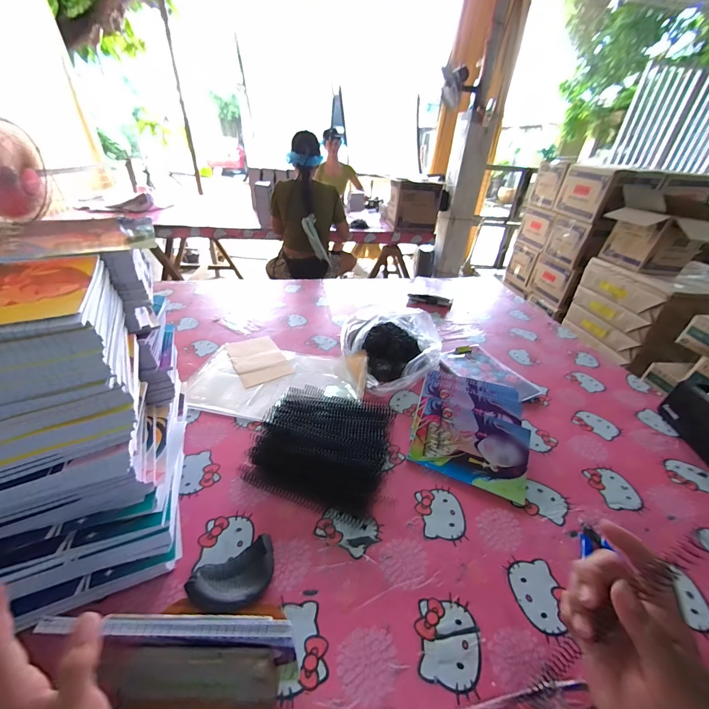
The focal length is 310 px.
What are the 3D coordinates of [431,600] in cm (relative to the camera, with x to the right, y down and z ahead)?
(9.7, 31.3, 39.0)

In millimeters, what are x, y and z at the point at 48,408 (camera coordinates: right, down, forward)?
(-262, 46, 264)

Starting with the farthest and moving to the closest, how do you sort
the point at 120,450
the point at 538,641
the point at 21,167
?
the point at 21,167
the point at 538,641
the point at 120,450

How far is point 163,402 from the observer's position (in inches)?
18.99

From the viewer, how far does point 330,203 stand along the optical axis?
1.73m

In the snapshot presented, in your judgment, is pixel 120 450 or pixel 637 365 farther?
pixel 637 365

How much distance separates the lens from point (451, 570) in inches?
16.43

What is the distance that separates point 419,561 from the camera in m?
0.43

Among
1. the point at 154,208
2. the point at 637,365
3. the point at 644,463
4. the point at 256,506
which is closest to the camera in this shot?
the point at 256,506

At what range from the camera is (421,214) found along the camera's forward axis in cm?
194.8

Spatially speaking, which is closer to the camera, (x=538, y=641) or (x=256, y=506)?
(x=538, y=641)

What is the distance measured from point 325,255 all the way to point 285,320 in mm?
922

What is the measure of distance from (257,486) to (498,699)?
1.267 ft

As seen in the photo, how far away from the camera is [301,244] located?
174.1 centimetres

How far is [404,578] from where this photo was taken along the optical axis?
1.344 ft

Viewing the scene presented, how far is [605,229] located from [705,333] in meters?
0.85

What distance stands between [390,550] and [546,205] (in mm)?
2728

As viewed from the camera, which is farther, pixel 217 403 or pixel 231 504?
pixel 217 403

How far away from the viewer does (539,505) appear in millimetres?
498

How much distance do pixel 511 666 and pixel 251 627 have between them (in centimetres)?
30.8

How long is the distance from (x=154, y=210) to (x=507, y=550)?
2.75 meters

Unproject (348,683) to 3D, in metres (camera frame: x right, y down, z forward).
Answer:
(-0.006, 0.352, 0.329)

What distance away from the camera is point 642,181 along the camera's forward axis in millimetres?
1737
